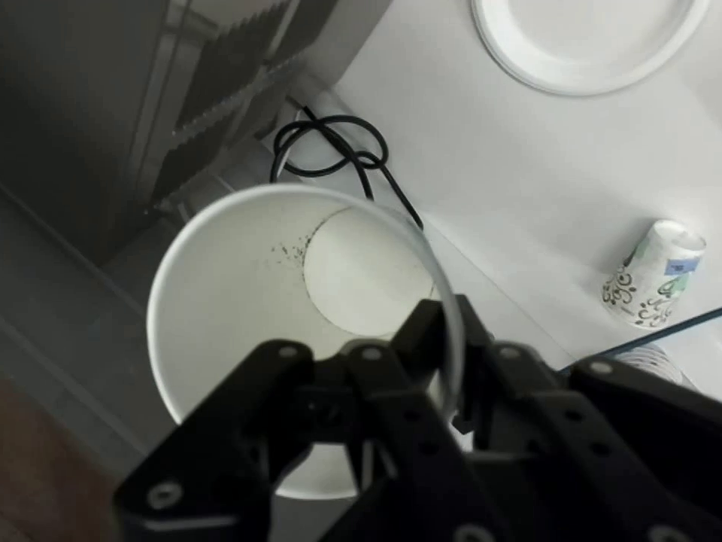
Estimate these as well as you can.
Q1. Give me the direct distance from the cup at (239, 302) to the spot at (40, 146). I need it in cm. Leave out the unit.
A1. 31.9

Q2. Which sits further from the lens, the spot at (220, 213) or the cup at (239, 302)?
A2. cup at (239, 302)

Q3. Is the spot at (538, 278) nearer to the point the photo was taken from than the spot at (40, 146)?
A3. no

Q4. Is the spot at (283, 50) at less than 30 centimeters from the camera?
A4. no

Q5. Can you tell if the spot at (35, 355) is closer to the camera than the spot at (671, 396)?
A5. no

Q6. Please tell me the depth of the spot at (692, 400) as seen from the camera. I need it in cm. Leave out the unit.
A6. 11.2

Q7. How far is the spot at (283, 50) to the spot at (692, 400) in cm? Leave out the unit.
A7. 45.6

